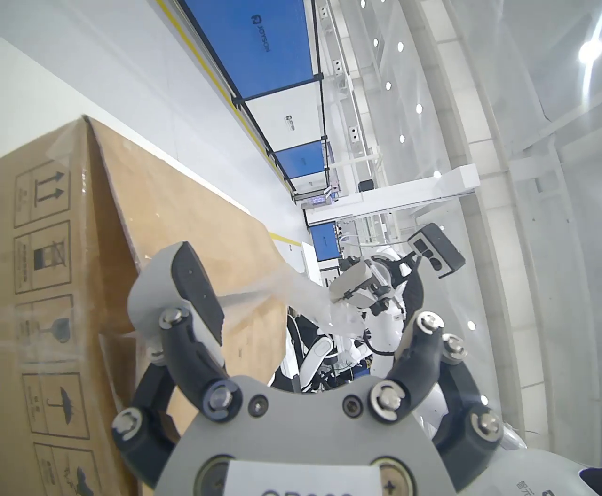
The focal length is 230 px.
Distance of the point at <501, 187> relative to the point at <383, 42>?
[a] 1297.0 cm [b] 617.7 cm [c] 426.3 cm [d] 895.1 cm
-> b
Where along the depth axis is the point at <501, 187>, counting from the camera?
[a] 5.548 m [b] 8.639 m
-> a
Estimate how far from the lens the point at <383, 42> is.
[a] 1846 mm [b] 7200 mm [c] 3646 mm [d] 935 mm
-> b
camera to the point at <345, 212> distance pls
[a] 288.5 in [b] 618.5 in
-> a
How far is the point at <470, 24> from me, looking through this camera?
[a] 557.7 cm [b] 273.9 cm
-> a
